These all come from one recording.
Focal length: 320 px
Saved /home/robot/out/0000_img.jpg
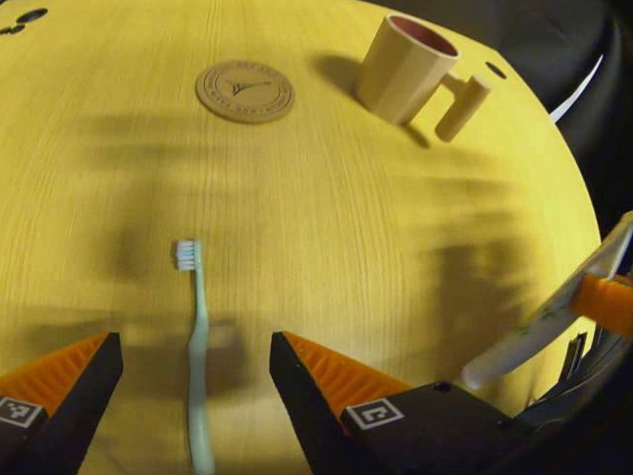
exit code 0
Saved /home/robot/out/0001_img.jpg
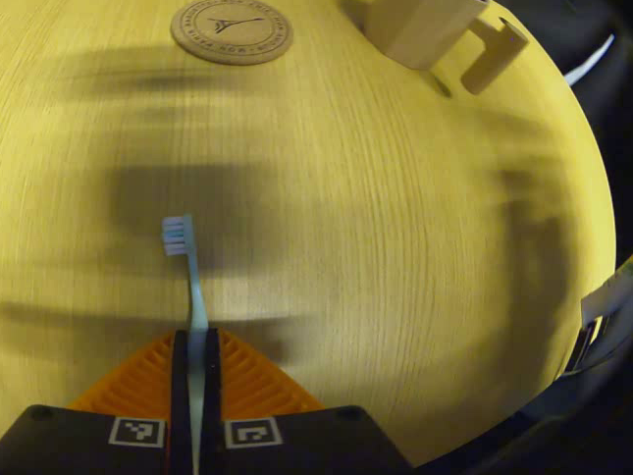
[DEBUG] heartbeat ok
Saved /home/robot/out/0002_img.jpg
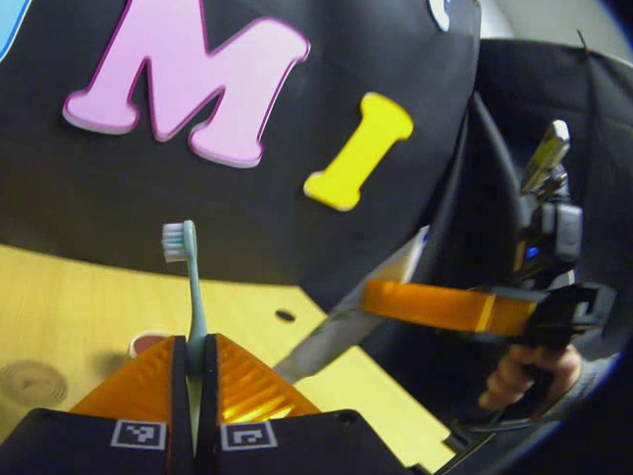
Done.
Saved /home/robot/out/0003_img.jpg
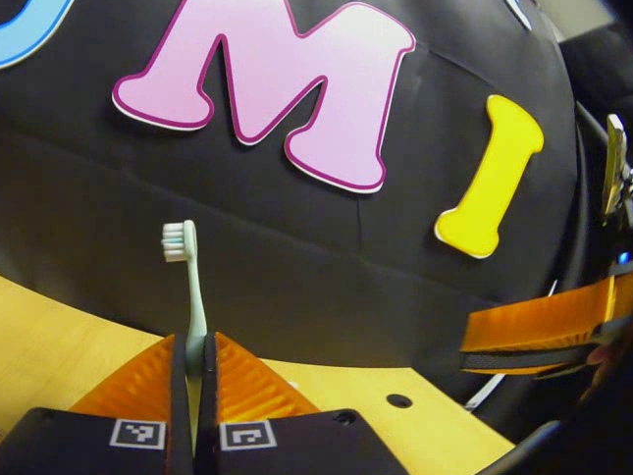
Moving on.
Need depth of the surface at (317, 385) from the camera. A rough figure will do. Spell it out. Forty-six centimetres.
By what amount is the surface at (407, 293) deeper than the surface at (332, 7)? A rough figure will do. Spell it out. Eighteen centimetres.
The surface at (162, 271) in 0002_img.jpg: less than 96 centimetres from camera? Yes.
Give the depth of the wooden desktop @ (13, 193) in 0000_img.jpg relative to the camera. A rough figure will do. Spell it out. Fourteen centimetres.
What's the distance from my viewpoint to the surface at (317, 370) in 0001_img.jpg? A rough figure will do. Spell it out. Sixteen centimetres.
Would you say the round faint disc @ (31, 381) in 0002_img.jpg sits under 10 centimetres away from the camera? No.
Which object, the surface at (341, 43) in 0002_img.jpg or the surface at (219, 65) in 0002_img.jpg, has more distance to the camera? The surface at (341, 43) in 0002_img.jpg.
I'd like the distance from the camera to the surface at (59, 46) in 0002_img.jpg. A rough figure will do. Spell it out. Twenty-three centimetres.
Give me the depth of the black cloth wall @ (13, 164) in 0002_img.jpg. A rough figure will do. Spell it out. Thirty centimetres.
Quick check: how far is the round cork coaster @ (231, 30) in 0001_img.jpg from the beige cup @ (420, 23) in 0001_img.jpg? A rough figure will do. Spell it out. Fourteen centimetres.
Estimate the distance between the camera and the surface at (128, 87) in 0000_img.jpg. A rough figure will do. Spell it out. Twenty centimetres.
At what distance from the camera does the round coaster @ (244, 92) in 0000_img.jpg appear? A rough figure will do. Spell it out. Twenty-four centimetres.
